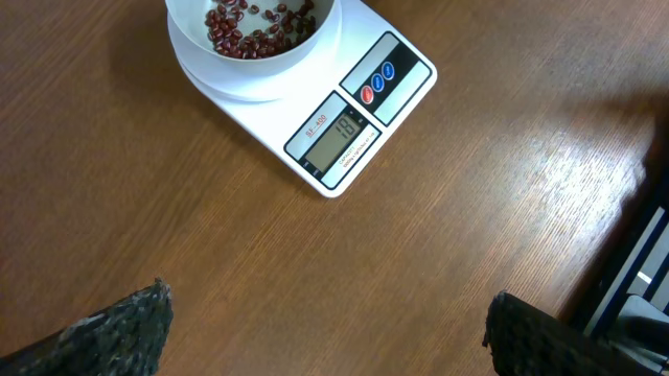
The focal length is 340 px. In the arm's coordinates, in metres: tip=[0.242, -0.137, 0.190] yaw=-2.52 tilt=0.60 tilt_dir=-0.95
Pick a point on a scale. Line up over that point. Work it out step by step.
Scale: at (349, 92)
Going straight down, the gripper lands at: (332, 260)
Error right in the image ≈ 0.013 m
Error up in the image ≈ 0.143 m
Image right, in the arm's axes = (cos(yaw), sin(yaw)) = (cos(-2.52), sin(-2.52)) = (-0.813, -0.582)
Image up, in the arm's axes = (-sin(yaw), cos(yaw)) = (0.582, -0.813)
Move = error right × image right + error up × image up = 0.013 × (-0.813, -0.582) + 0.143 × (0.582, -0.813) = (0.073, -0.124) m
Goal = tip + move = (0.242, -0.137) + (0.073, -0.124) = (0.315, -0.261) m
Length of the move = √(0.073² + (-0.124)²) = 0.144 m
Lined up to begin with (within 0.02 m)? 0.144 ≥ 0.02, so no
